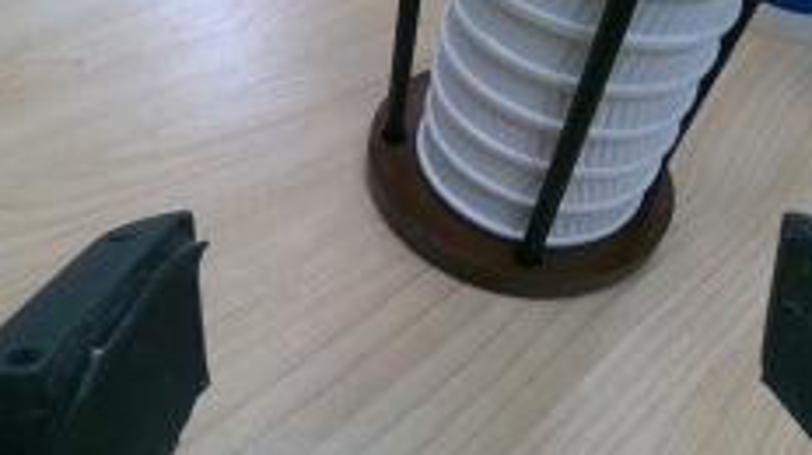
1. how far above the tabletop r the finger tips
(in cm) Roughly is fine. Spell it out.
Ten centimetres.
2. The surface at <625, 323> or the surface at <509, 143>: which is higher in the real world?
The surface at <509, 143>.
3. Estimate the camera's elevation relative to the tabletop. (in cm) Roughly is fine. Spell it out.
Eighteen centimetres.
